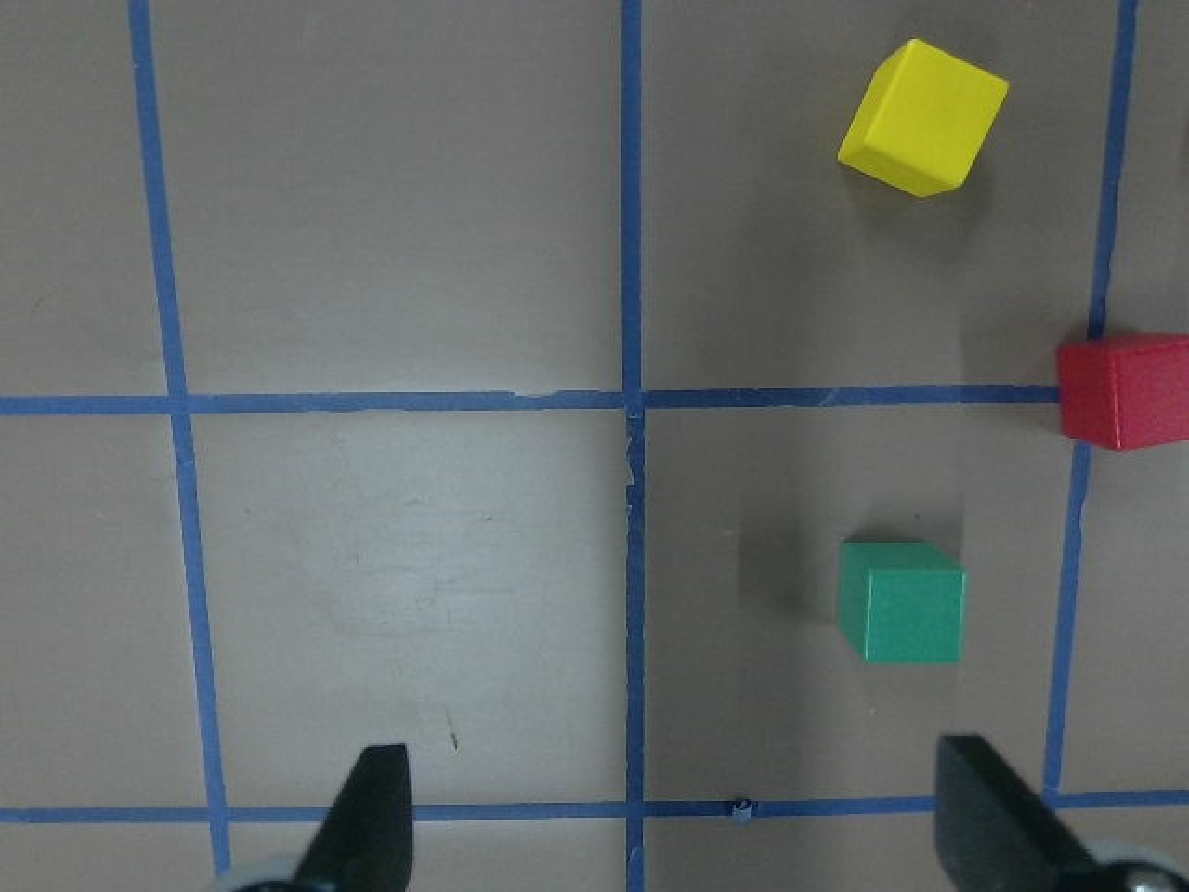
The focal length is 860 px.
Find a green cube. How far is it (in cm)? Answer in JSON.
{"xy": [901, 593], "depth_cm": 42.2}
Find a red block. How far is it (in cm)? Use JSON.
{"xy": [1124, 385], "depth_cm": 40.5}
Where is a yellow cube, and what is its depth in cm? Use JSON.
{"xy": [922, 121], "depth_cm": 38.1}
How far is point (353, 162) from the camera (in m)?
0.430
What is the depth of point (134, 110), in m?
0.425
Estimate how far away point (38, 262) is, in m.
0.437
